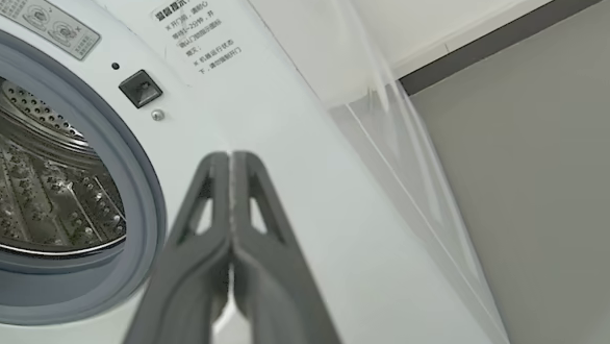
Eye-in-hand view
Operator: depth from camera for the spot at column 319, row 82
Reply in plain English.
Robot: The range from the camera to the spot at column 319, row 82 is 334 millimeters.
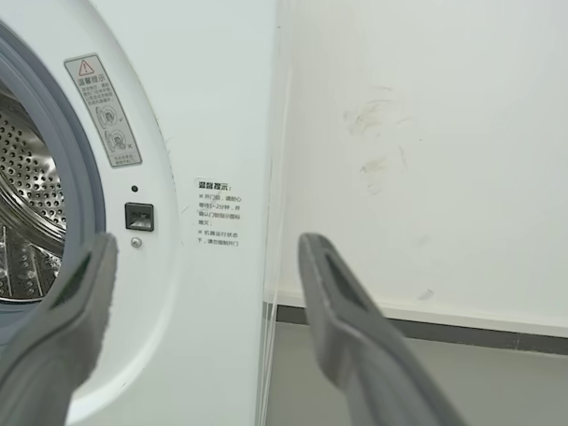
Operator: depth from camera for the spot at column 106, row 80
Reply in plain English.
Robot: The range from the camera to the spot at column 106, row 80 is 304 millimeters.
